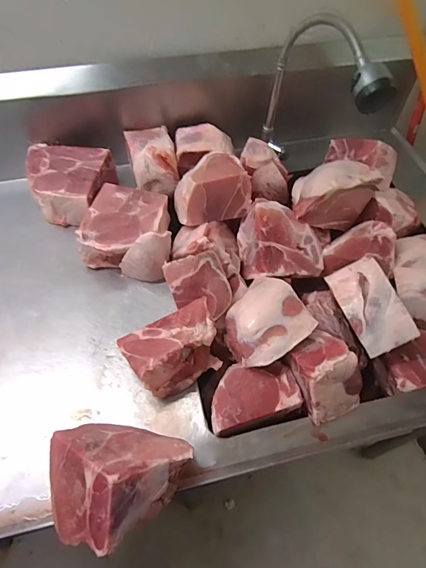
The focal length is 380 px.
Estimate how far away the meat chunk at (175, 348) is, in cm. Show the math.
Edges: (133, 372), (216, 329)
True size: about 13.4 cm
Size in the image = sqrt((216 - 133)^2 + (372 - 329)^2) = 93 px
Distance from the camera = focal length * true size / size in the image = 380 * 13.4 / 93 = 54.8 cm
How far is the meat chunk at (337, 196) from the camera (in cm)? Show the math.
Edges: (292, 188), (378, 188)
True size: about 16.4 cm
Size in the image = 378 - 292 = 86 px
Distance from the camera = focal length * true size / size in the image = 380 * 16.4 / 86 = 72.5 cm
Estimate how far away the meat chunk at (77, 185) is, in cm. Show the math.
Edges: (27, 180), (118, 180)
True size: about 17.5 cm
Size in the image = 118 - 27 = 91 px
Distance from the camera = focal length * true size / size in the image = 380 * 17.5 / 91 = 73.1 cm
